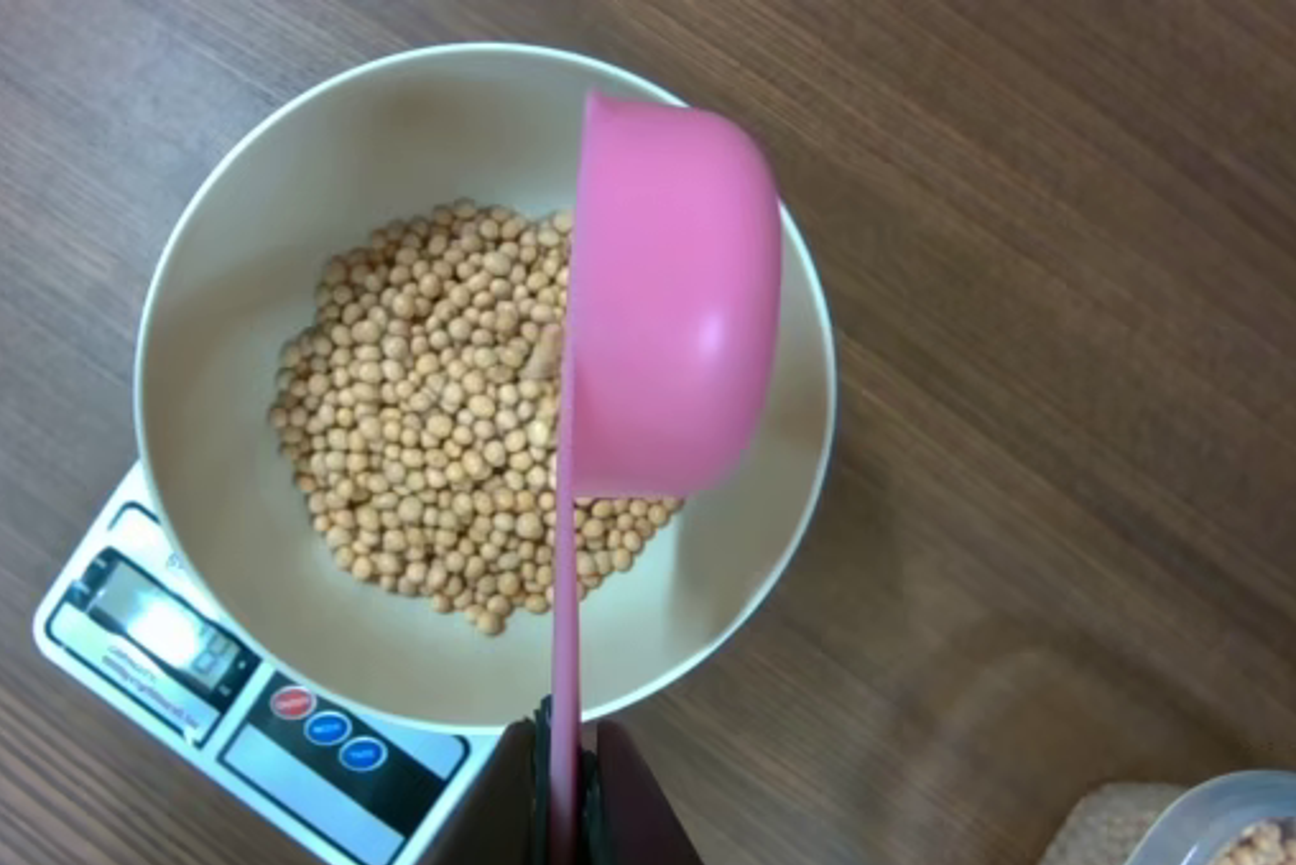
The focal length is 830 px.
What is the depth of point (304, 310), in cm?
25.0
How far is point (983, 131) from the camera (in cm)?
31.5
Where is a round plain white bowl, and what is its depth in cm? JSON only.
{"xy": [442, 123], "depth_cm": 22.8}
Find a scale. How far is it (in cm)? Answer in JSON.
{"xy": [358, 779], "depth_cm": 26.9}
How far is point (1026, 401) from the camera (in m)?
0.30
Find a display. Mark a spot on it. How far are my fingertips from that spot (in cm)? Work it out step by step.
Where the fingertips would meet: pixel (566, 762), depth ≈ 9.5 cm
Display: pixel (154, 616), depth ≈ 27.3 cm
Forward = object depth - fingertip depth = 27.3 - 9.5 = 17.8 cm
Right of the fingertips ≈ -13.7 cm
Down from the fingertips ≈ 1.8 cm
Total distance = sqrt(forward^2 + right^2 + down^2) = sqrt(17.8^2 + (-13.7)^2 + 1.8^2) = 22.5 cm
